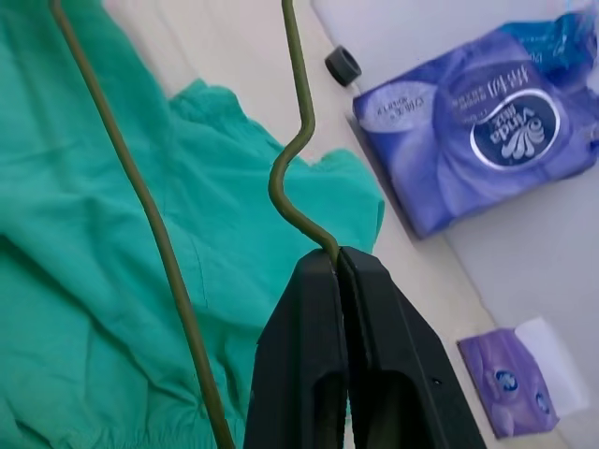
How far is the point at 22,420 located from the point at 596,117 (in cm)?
67.7

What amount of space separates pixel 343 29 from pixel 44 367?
0.775 metres

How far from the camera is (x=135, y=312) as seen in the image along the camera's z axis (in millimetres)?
161

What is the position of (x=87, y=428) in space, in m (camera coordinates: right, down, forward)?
(-0.078, 0.078, 0.139)

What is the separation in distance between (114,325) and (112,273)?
0.075ft

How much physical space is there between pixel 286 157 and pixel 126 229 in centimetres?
9.9

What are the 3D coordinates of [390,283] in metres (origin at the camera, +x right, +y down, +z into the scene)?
(0.020, 0.012, 0.077)

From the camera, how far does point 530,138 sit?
1.616ft

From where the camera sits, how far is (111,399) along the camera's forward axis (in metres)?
0.150

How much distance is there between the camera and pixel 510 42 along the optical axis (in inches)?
20.51

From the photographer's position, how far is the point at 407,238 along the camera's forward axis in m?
0.537

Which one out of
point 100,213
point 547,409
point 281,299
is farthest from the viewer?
point 547,409

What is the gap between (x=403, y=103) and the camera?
54.9 cm

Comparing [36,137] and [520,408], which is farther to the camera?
[520,408]

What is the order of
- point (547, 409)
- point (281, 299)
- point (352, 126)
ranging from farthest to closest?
point (352, 126)
point (547, 409)
point (281, 299)

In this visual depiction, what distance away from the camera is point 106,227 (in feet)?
0.555

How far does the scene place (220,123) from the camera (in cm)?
31.3

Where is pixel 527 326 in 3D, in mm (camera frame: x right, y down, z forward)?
(316, 139, 496)

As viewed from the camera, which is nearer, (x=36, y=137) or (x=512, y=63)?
(x=36, y=137)

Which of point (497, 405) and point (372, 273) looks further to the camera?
point (497, 405)

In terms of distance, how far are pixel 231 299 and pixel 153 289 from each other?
38mm

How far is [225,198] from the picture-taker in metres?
0.266

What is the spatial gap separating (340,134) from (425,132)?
123mm
